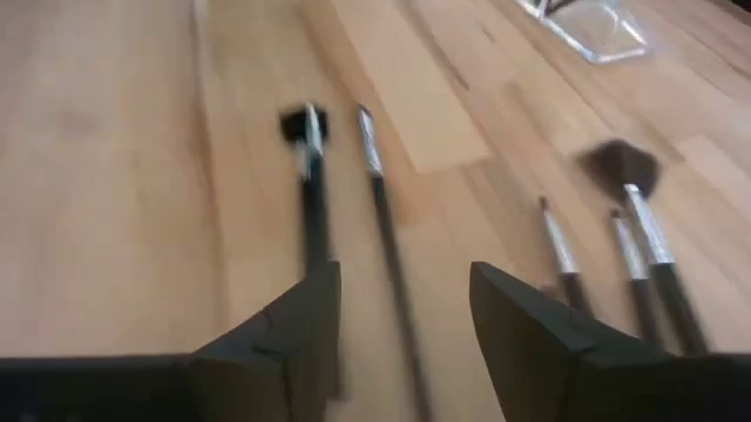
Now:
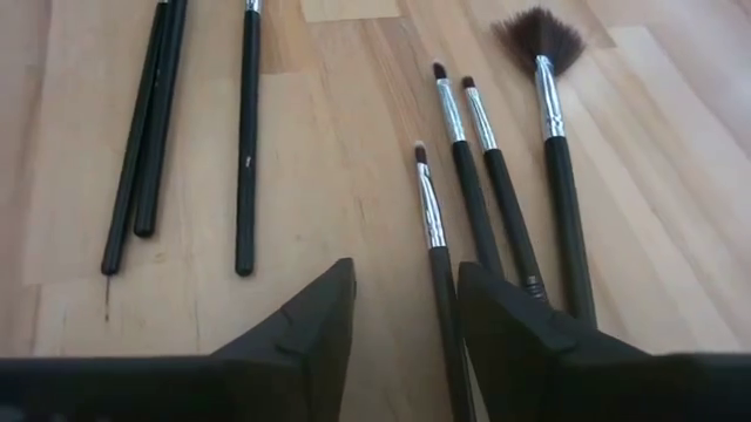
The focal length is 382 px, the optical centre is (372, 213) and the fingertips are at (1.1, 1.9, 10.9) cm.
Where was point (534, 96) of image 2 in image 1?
[629, 221]
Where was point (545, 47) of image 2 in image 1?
[629, 174]
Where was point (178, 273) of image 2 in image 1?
out of view
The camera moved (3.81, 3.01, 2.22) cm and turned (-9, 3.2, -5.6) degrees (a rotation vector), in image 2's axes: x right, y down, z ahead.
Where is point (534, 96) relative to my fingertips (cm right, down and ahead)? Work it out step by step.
Match in image 1: (629, 221)
Lens distortion: small
Without the rotation = (629, 221) rotated by (9, -3.2, 5.6) degrees = (601, 185)
Disparity in y = 185 - 96 = 89 px
Pixels from centre = 185 - 213 = -28 px
Depth = (focal length * move down - pixels from centre * move ahead) / disparity = (382 * 3.01 - (-28) * 2.22) / 89 = (1149.82 - (-62.16)) / 89 = 1211.98 / 89 = 13.6 cm
Right of the camera = (x - centre x) * depth / focal length = (534 - 372) * 13.6 / 382 = 5.8 cm
Down from the camera = (y - centre y) * depth / focal length = (96 - 213) * 13.6 / 382 = -4.2 cm
Offset = (right, down, depth) - fingertips = (5.8, -4.2, 13.6) - (1.1, 1.9, 10.9) = (4.7, -6.1, 2.7) cm
Between the fingers? no
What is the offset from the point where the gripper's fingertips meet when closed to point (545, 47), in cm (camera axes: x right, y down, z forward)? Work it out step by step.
Match in image 1: (629, 174)
Lens distortion: small
Without the rotation = (629, 174) rotated by (9, -3.2, 5.6) degrees = (610, 139)
Disparity in y = 139 - 47 = 92 px
Pixels from centre = 139 - 213 = -74 px
Depth = (focal length * move down - pixels from centre * move ahead) / disparity = (382 * 3.01 - (-74) * 2.22) / 92 = (1149.82 - (-164.28)) / 92 = 1314.1 / 92 = 14.3 cm
Right of the camera = (x - centre x) * depth / focal length = (545 - 372) * 14.3 / 382 = 6.5 cm
Down from the camera = (y - centre y) * depth / focal length = (47 - 213) * 14.3 / 382 = -6.2 cm
Offset = (right, down, depth) - fingertips = (6.5, -6.2, 14.3) - (1.1, 1.9, 10.9) = (5.4, -8.1, 3.4) cm
Between the fingers? no
